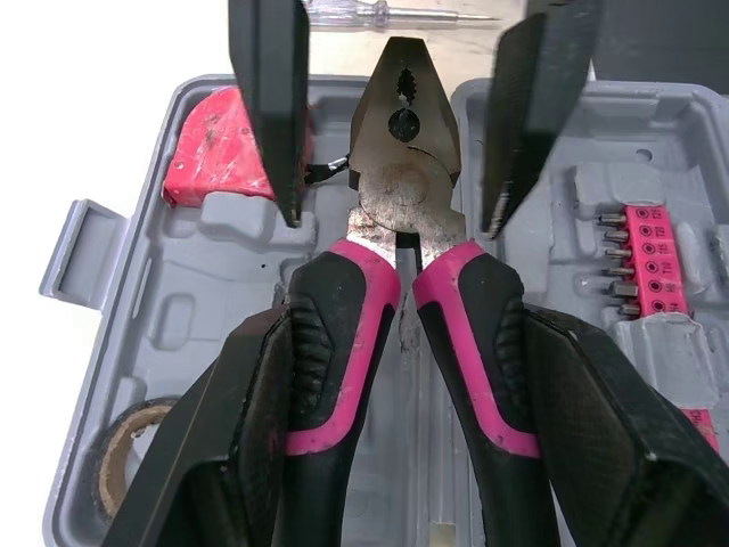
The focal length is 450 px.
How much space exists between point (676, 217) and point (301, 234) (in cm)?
15.1

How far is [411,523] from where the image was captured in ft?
0.446

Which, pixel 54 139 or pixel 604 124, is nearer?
pixel 604 124

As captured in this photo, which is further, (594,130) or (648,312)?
(594,130)

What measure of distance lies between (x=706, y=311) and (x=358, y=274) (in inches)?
6.08

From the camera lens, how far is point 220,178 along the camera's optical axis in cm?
18.4

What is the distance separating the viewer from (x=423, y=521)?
0.132m

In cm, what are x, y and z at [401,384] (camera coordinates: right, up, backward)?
(1.2, -3.9, -16.3)

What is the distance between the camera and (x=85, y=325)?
184 millimetres

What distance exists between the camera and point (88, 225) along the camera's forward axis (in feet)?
0.541

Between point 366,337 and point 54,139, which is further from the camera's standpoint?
point 54,139

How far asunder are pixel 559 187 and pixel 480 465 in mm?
149

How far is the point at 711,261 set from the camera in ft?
0.553

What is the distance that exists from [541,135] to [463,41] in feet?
0.581

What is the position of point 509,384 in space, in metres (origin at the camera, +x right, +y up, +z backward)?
(0.025, -0.019, -0.078)

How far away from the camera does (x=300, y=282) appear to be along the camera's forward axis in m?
0.089

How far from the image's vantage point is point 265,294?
0.550 ft

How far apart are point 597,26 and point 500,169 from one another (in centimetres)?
3.3

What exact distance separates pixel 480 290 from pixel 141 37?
0.268 metres

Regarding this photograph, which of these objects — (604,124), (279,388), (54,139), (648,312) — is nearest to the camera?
(279,388)

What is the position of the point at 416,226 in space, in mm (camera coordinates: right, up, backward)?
(11, 11, -100)

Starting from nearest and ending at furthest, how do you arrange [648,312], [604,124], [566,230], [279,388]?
[279,388] → [648,312] → [566,230] → [604,124]

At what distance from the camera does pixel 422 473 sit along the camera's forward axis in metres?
0.138
